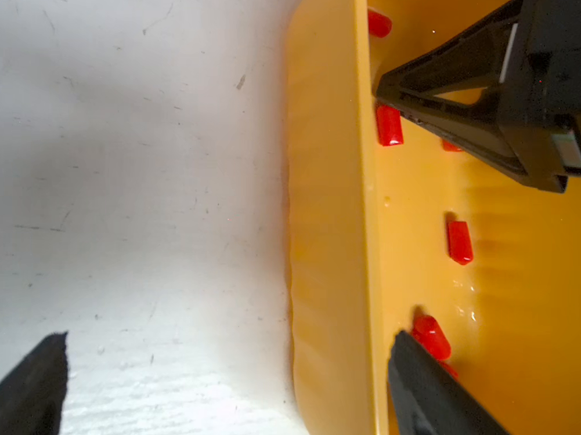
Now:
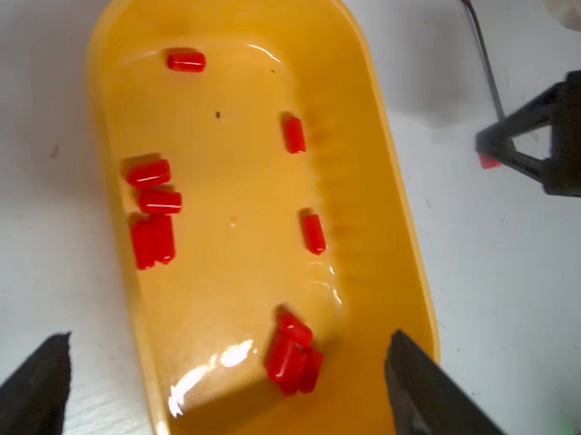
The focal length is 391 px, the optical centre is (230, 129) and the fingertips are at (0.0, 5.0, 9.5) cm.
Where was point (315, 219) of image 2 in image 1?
[462, 226]
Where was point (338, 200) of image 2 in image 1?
[489, 212]
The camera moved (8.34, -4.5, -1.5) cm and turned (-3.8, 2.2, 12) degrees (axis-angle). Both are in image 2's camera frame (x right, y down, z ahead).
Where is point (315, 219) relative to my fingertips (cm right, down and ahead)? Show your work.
Same point in image 1: (462, 226)
Lens distortion: small
Without the rotation = (462, 226) rotated by (3.8, -2.2, -12) degrees = (452, 150)
Shift in x = 452 - 315 = 137 px
Pixels from centre = 452 - 230 = 222 px
Depth = (focal length × move right - pixels from centre × move ahead) / shift = (391 × 8.34 - 222 × (-1.5)) / 137 = (3260.94 - (-333)) / 137 = 3593.94 / 137 = 26.2 cm
Right of the camera ≈ 5.7 cm
Down from the camera ≈ 5.7 cm
From the fingertips = (right, down, depth) - fingertips = (5.7, 5.7, 26.2) - (0.0, 5.0, 9.5) = (5.7, 0.7, 16.7) cm
Is that point where the fingertips would close? no
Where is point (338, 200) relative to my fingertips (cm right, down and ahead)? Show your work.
Same point in image 1: (489, 212)
Lens distortion: small
Without the rotation = (489, 212) rotated by (3.8, -2.2, -12) degrees = (475, 132)
Shift in x = 475 - 338 = 137 px
Pixels from centre = 475 - 230 = 245 px
Depth = (focal length × move right - pixels from centre × move ahead) / shift = (391 × 8.34 - 245 × (-1.5)) / 137 = (3260.94 - (-367.5)) / 137 = 3628.44 / 137 = 26.5 cm
Right of the camera ≈ 7.4 cm
Down from the camera ≈ 4.5 cm
From the fingertips = (right, down, depth) - fingertips = (7.4, 4.5, 26.5) - (0.0, 5.0, 9.5) = (7.4, -0.5, 17.0) cm
Is that point where the fingertips would close? no
